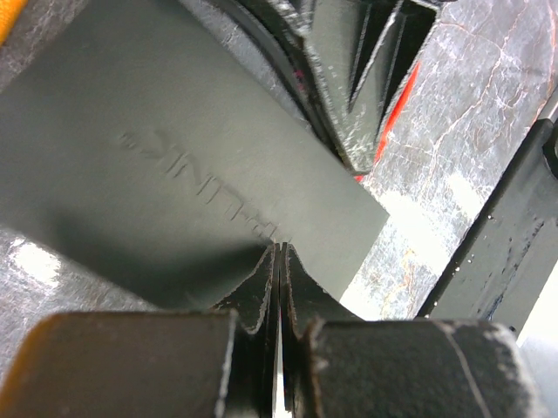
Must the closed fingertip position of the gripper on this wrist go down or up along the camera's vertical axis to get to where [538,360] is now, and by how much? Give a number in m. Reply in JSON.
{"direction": "down", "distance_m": 0.126}

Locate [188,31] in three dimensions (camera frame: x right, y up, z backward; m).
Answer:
(-0.037, 0.070, -0.133)

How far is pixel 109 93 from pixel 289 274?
9.0 centimetres

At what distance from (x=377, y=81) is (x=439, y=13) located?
0.035 meters

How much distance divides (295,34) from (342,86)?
0.120 feet

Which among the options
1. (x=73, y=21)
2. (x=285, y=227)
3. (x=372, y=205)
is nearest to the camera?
(x=73, y=21)

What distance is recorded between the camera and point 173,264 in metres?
0.134

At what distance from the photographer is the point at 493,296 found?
0.282m

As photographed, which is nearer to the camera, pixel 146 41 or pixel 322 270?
pixel 146 41

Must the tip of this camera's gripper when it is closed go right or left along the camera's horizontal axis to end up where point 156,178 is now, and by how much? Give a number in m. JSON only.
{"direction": "left", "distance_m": 0.047}

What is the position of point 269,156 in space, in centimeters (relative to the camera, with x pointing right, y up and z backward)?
(-0.6, 2.4, -15.0)

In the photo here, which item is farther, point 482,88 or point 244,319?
point 482,88

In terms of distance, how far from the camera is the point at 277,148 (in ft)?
0.498

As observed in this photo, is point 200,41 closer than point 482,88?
Yes

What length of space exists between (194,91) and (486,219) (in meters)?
0.247

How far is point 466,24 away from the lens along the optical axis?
24.1 centimetres

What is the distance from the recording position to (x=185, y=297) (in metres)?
0.137

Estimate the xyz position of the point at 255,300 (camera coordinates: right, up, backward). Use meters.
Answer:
(-0.007, -0.023, -0.087)

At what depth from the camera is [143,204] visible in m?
0.128

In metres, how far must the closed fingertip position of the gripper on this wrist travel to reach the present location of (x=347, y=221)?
0.042

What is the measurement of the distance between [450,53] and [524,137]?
0.375 feet

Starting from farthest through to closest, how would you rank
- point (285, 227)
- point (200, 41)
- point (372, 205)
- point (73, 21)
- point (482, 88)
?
point (482, 88), point (372, 205), point (285, 227), point (200, 41), point (73, 21)

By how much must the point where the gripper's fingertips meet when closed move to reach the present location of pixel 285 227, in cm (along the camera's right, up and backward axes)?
(0.2, 1.1, -0.7)

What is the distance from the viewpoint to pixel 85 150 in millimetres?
118

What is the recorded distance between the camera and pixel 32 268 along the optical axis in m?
0.132

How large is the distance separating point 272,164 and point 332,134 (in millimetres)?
35

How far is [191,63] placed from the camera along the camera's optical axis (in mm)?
134
